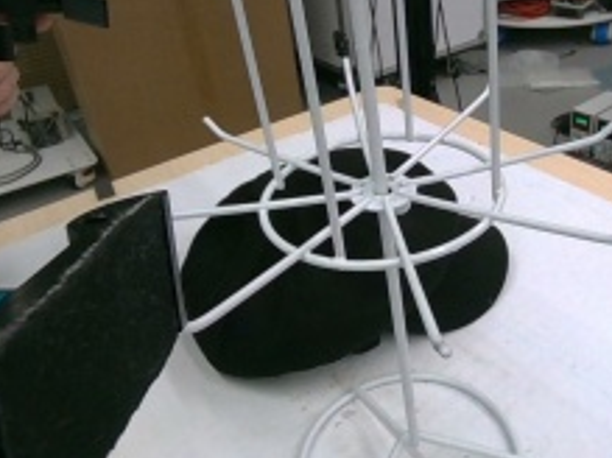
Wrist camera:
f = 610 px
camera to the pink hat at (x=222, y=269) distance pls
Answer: No pink hat in this image
Find the hat and give the pixel.
Answer: (x=303, y=308)
Kindly provide the distance between the surface at (x=331, y=414) and the rack at (x=389, y=202).
Answer: ~21.8 cm
